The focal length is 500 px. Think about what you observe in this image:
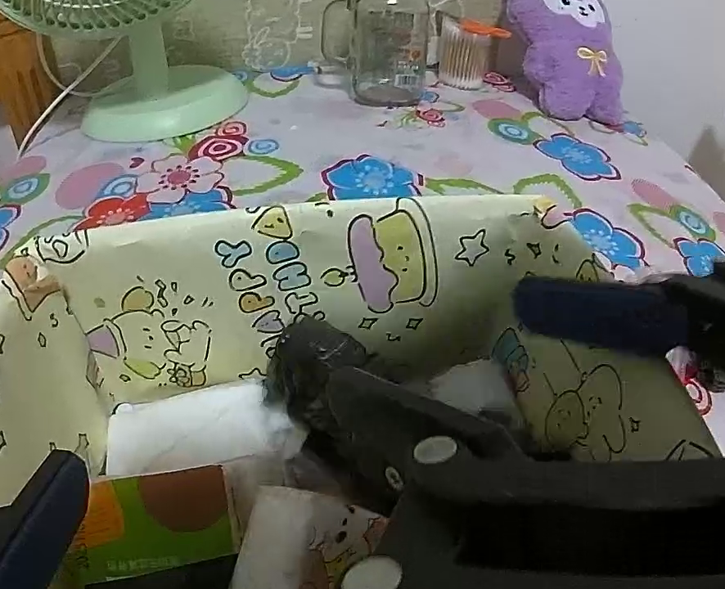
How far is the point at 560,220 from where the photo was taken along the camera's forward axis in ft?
0.56

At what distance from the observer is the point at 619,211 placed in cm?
37.1

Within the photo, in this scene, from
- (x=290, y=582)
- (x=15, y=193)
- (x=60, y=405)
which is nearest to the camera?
(x=290, y=582)

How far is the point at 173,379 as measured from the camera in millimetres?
188

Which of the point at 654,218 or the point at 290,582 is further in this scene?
the point at 654,218

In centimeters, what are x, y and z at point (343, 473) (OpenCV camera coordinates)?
(-0.5, 5.5, 15.0)

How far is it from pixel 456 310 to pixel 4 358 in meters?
0.16

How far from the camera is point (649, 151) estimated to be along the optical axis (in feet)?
1.57

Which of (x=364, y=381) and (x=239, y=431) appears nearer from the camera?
(x=364, y=381)

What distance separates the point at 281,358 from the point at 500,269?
9.0cm

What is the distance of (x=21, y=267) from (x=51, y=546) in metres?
0.10

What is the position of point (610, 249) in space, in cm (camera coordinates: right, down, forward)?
(17.9, -3.3, 32.9)

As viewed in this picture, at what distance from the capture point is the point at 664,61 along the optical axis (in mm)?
627

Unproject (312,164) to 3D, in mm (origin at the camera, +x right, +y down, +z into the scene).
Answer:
(-36, -101, 382)

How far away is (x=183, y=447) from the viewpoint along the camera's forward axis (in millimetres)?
161

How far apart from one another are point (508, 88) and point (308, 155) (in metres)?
0.31

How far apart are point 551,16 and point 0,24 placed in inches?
24.18

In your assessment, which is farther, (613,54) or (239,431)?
(613,54)

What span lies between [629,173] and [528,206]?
1.083 feet

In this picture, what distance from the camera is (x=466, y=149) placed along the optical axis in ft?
1.38

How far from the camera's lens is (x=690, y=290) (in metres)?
0.11

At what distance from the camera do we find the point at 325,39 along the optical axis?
53.1cm

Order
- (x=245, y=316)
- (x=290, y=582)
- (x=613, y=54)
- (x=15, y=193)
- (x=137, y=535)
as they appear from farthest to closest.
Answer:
(x=613, y=54), (x=15, y=193), (x=245, y=316), (x=137, y=535), (x=290, y=582)
